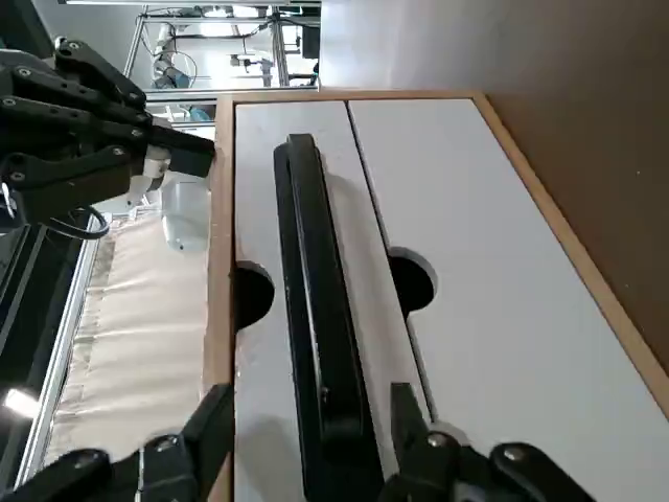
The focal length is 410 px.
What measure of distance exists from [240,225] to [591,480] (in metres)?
0.195

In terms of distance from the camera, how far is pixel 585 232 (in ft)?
0.739

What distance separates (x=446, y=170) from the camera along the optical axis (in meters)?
0.260

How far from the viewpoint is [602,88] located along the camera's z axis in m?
0.206

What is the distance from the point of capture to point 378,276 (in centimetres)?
20.8

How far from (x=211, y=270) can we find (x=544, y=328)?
0.542 feet

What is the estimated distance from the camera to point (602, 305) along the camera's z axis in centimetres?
20.4

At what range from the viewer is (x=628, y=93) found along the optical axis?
0.628 feet

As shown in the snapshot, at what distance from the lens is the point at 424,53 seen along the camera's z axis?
0.433 meters

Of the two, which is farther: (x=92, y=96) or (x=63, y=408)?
(x=63, y=408)

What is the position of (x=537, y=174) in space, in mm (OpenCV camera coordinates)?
(132, -51, 262)

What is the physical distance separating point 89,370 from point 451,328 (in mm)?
1477

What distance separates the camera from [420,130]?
28.5 centimetres

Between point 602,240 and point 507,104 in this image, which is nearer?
point 602,240

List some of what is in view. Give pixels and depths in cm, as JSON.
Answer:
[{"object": "long black bar handle", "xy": [314, 315], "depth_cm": 15.5}, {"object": "shallow white-fronted drawer", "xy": [461, 272], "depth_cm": 21.2}]

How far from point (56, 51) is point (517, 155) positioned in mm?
294

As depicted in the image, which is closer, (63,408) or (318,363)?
(318,363)

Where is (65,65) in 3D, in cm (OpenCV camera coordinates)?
(-16.0, -11.1, 23.7)
